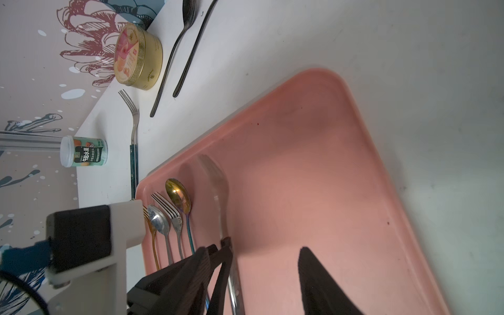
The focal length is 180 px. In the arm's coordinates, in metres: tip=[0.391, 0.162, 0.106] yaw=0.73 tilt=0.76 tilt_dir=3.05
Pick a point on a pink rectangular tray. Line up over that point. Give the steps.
Pink rectangular tray: at (312, 192)
Going straight down, the gripper lands at: (305, 217)
Gap right in the picture ≈ 0.007 m
Gap up in the picture ≈ 0.023 m
Picture right, in the arm's axes = (cos(yaw), sin(yaw)) = (cos(0.73), sin(0.73)) = (0.745, 0.667)
Picture up, in the arm's axes = (-sin(yaw), cos(yaw)) = (-0.667, 0.745)
Move = gap right · picture right + gap up · picture up = 0.007 · (0.745, 0.667) + 0.023 · (-0.667, 0.745) = (-0.010, 0.022) m
Target = tip + move = (0.391, 0.162) + (-0.010, 0.022) = (0.381, 0.184) m
Length of the move = √((-0.010)² + 0.022²) = 0.024 m
Lined up before the move (within 0.02 m)? 0.024 ≥ 0.02, so no
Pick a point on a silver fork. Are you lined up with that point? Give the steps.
Silver fork: at (134, 148)
Going straight down, the gripper lands at: (305, 217)
Gap right in the picture ≈ -0.344 m
Gap up in the picture ≈ 0.079 m
Picture right, in the arm's axes = (cos(yaw), sin(yaw)) = (cos(0.73), sin(0.73)) = (0.745, 0.667)
Picture up, in the arm's axes = (-sin(yaw), cos(yaw)) = (-0.667, 0.745)
Move = gap right · picture right + gap up · picture up = -0.344 · (0.745, 0.667) + 0.079 · (-0.667, 0.745) = (-0.309, -0.171) m
Target = tip + move = (0.391, 0.162) + (-0.309, -0.171) = (0.082, -0.009) m
Length of the move = √((-0.309)² + (-0.171)²) = 0.353 m
Lined up (within 0.02 m)? 0.353 ≥ 0.02, so no
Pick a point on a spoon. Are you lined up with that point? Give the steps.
Spoon: at (189, 11)
Going straight down, the gripper lands at: (305, 217)
Gap right in the picture ≈ -0.167 m
Gap up in the picture ≈ 0.263 m
Picture right, in the arm's axes = (cos(yaw), sin(yaw)) = (cos(0.73), sin(0.73)) = (0.745, 0.667)
Picture up, in the arm's axes = (-sin(yaw), cos(yaw)) = (-0.667, 0.745)
Move = gap right · picture right + gap up · picture up = -0.167 · (0.745, 0.667) + 0.263 · (-0.667, 0.745) = (-0.300, 0.085) m
Target = tip + move = (0.391, 0.162) + (-0.300, 0.085) = (0.091, 0.247) m
Length of the move = √((-0.300)² + 0.085²) = 0.312 m
Lined up (within 0.02 m)? 0.312 ≥ 0.02, so no
